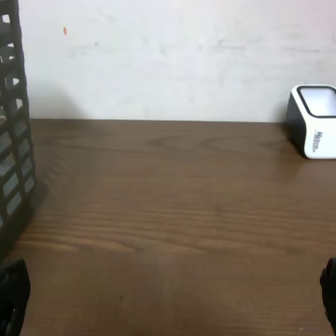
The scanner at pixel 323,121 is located 45.0 centimeters from the end effector's fingertips.
